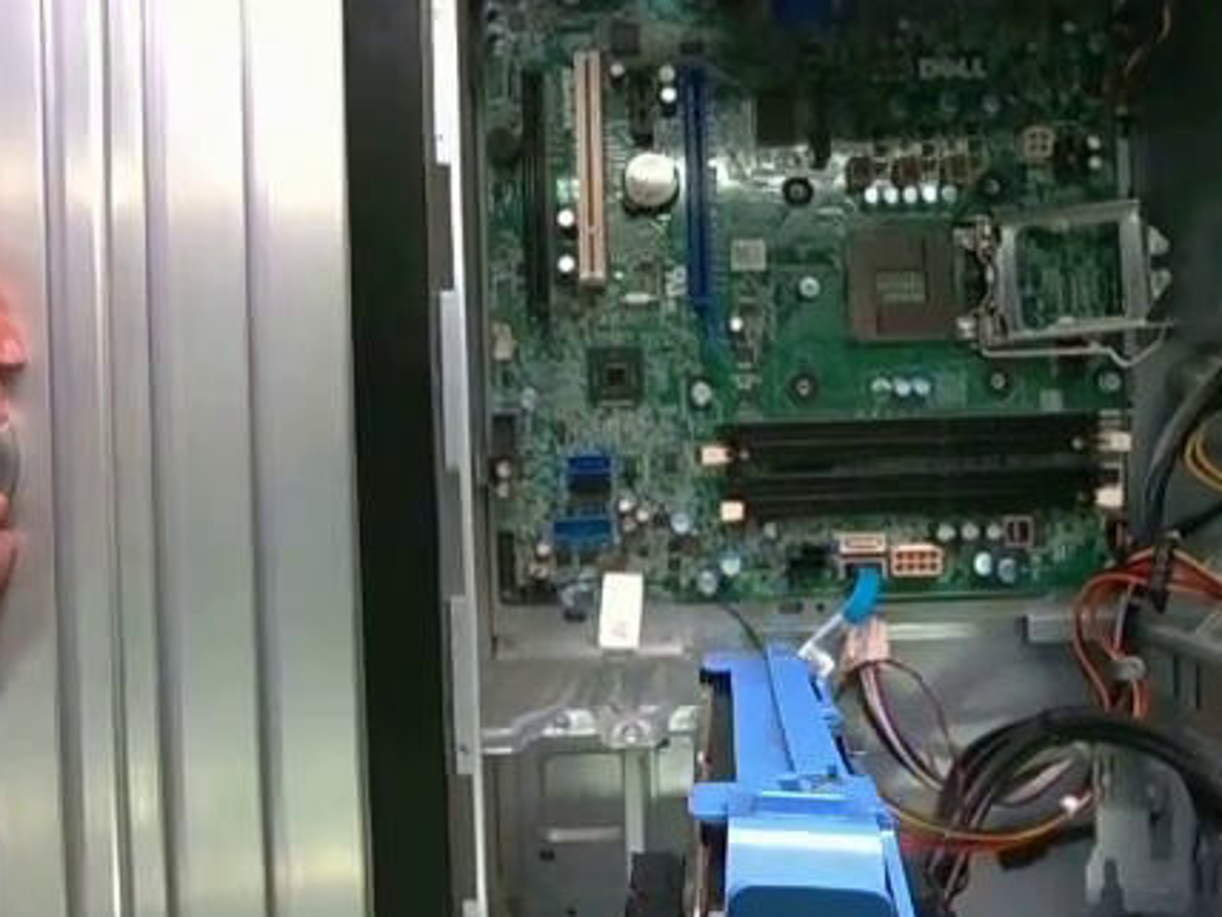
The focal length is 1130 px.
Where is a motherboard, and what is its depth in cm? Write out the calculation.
Position in the image: (820, 275)
Edges: (816, 26), (826, 588)
Apparent span = sqrt((826 - 816)^2 + (588 - 26)^2) = 562 px
Actual span ≈ 21.6 cm
Distance from the camera = focal length * actual span / apparent span = 1130 * 21.6 / 562 = 43.4 cm
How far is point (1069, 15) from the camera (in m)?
0.43
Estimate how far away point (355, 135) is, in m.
0.27
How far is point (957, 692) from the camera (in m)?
0.45
